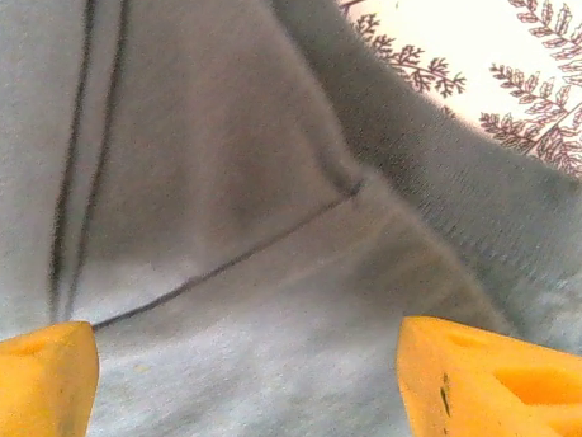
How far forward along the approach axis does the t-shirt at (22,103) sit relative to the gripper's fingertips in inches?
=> Projected onto the approach axis, the distance from the fingertips to the t-shirt at (22,103) comes to 2.1 inches.
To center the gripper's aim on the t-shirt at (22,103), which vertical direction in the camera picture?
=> As shown by the wrist cam, the gripper reaches the t-shirt at (22,103) in aim by moving up.
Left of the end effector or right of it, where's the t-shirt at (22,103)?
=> To grasp the t-shirt at (22,103), the jaws have to slide left.
